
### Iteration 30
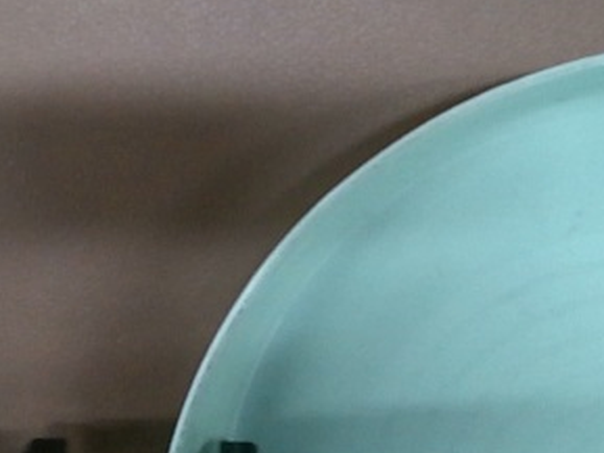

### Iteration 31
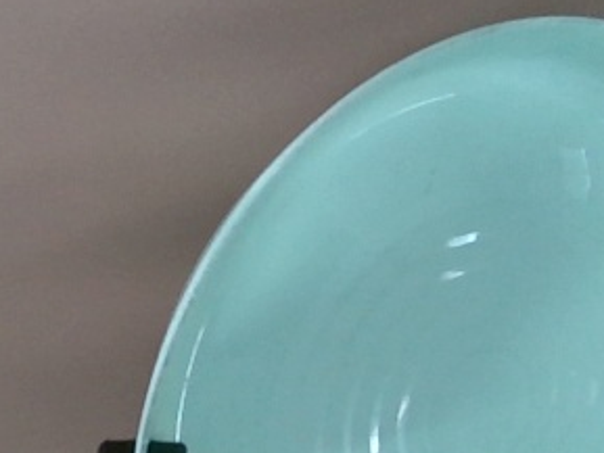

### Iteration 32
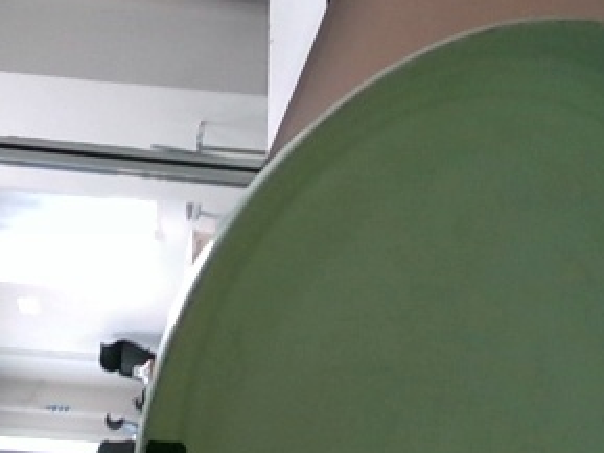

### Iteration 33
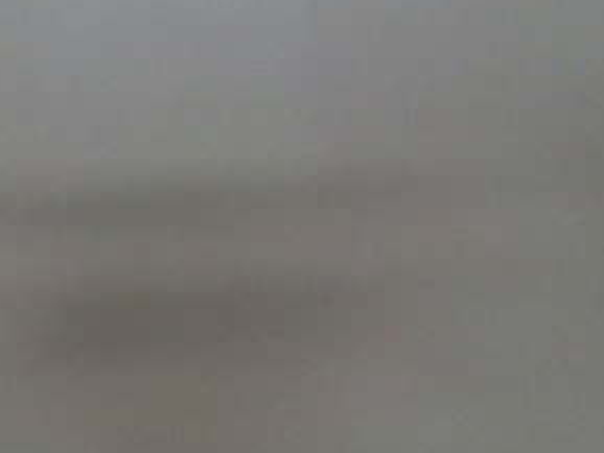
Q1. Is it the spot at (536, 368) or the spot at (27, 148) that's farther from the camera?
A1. The spot at (536, 368).

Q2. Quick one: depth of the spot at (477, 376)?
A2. Approximately 0.654 metres.

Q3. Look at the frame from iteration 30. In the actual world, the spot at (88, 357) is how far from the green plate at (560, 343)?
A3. Approximately 0.090 metres.

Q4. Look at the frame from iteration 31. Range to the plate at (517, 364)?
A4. Approximately 0.206 metres.

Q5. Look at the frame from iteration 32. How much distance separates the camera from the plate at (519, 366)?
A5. Approximately 0.211 metres.

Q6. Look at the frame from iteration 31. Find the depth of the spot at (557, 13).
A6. Approximately 0.314 metres.

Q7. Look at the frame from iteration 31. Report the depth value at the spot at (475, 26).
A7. Approximately 0.318 metres.

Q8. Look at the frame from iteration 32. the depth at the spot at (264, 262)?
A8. Approximately 0.172 metres.

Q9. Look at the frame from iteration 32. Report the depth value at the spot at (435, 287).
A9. Approximately 0.196 metres.

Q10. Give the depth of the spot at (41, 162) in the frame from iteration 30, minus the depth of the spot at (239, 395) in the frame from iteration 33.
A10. -0.490 metres.

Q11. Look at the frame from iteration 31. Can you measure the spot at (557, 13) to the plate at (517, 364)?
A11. Approximately 0.162 metres.

